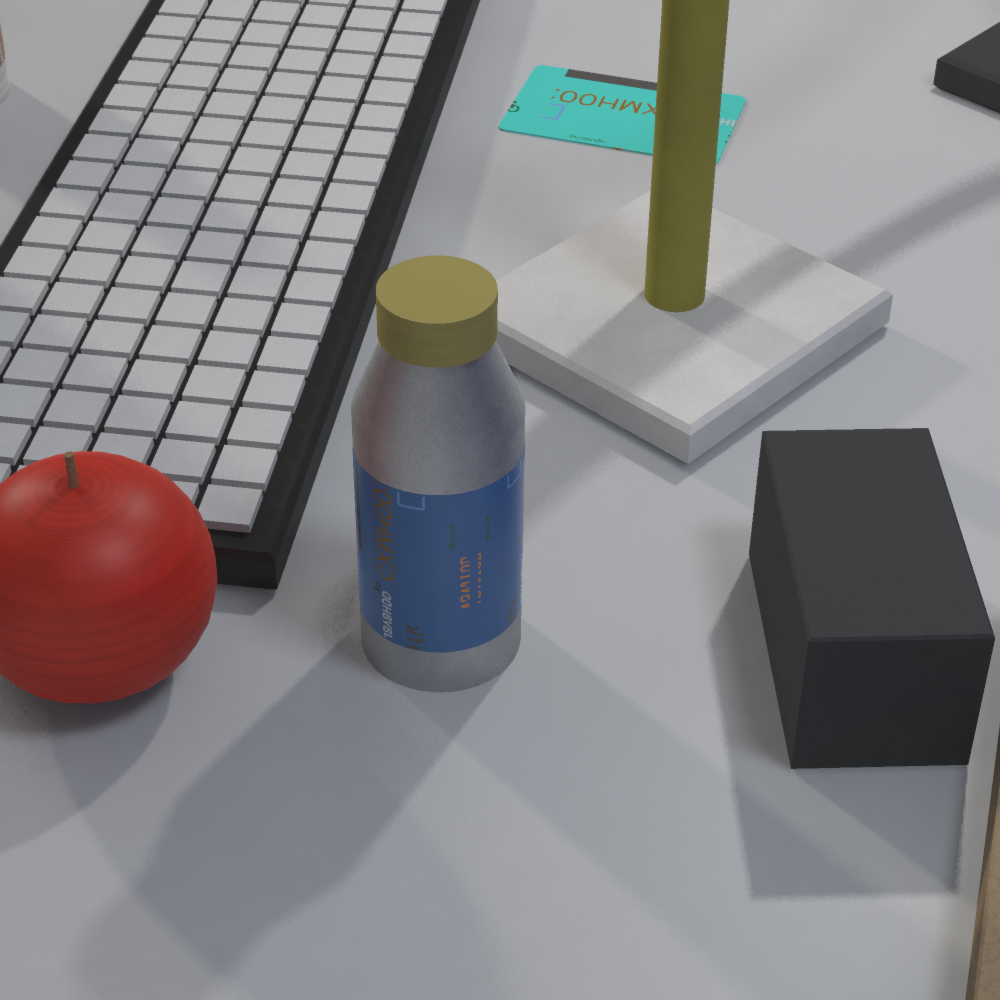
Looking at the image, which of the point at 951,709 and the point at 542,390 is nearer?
the point at 951,709

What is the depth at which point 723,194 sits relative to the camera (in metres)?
0.782

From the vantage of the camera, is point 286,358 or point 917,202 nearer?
point 286,358

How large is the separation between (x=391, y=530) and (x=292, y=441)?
0.341ft

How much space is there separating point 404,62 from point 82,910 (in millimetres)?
408

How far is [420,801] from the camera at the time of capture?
551 mm

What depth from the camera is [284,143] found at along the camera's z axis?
77.5 centimetres

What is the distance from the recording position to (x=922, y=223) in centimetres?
76.8

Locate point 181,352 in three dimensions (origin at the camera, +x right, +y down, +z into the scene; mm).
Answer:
(-100, -46, 674)

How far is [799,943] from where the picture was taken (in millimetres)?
516

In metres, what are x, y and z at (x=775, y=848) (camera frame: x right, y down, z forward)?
(0.069, 0.088, 0.540)

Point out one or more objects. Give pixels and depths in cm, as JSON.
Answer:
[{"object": "bottle", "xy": [439, 481], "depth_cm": 53.5}, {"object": "keyboard", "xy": [221, 250], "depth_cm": 71.9}]

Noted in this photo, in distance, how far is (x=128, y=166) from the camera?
76.1 cm

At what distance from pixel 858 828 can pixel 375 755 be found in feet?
0.415

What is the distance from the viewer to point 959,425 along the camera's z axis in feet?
2.218

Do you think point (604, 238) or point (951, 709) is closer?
point (951, 709)

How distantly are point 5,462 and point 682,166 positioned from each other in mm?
225

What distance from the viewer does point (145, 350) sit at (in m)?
0.675
